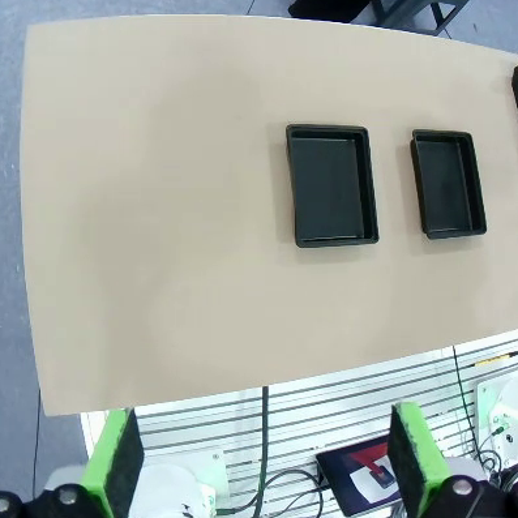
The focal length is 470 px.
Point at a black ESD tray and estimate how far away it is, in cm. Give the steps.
Position in the image: (330, 163)
Opposite edges: (327, 126), (337, 244)
Apparent span = sqrt((337 - 327)^2 + (244 - 126)^2) = 118 px
Physical span: about 18.7 cm
Distance from the camera = focal length * physical span / apparent span = 470 * 18.7 / 118 = 74.5 cm
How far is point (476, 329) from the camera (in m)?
0.813
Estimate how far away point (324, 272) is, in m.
0.727
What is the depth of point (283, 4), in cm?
166.4
